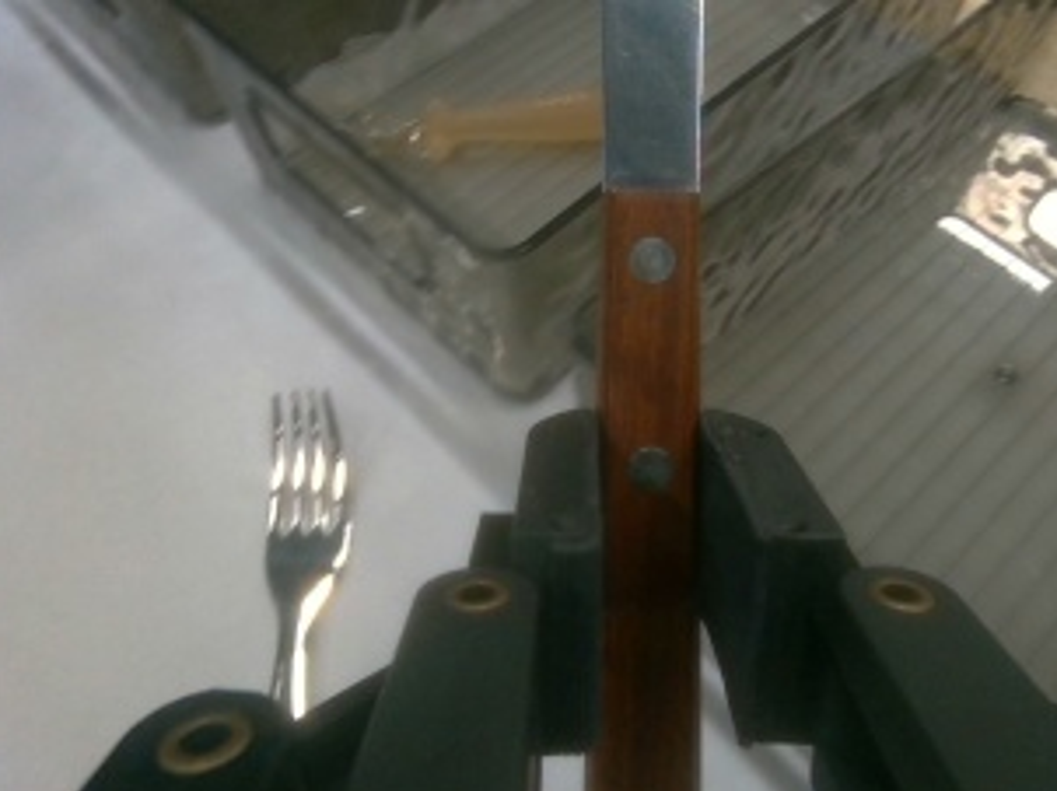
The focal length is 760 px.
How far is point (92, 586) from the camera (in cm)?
22.0
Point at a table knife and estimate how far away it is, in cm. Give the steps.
Location: (649, 316)
Opposite edges: (601, 419), (699, 420)
Apparent size = √((699 - 601)² + (420 - 419)²) = 98 px
Actual size ≈ 1.1 cm
Distance from the camera = focal length × actual size / apparent size = 760 × 1.1 / 98 = 8.5 cm
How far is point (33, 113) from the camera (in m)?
0.310
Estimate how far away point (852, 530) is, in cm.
22.9
